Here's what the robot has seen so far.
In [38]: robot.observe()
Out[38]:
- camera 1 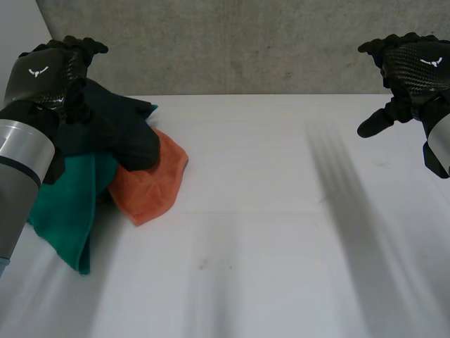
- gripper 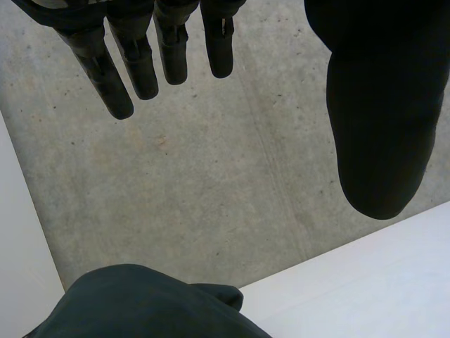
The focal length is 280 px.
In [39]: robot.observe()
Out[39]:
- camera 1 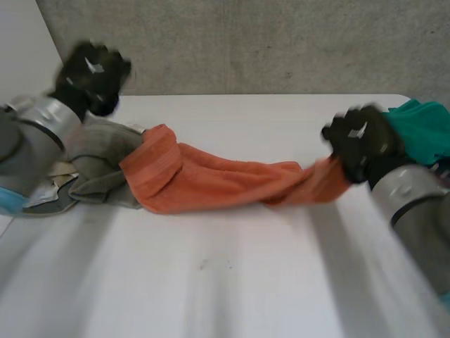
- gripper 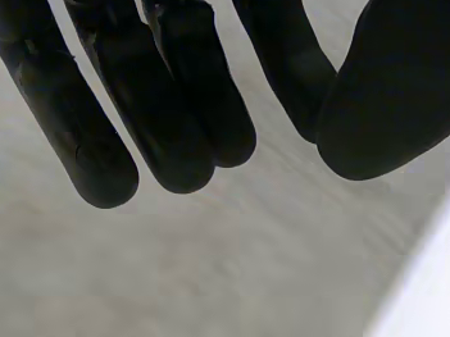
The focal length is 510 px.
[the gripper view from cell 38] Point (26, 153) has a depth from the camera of 636 mm.
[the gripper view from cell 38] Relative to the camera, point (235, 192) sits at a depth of 696 mm.
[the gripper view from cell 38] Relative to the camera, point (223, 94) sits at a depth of 699 mm.
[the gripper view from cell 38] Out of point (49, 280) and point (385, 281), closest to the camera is point (385, 281).
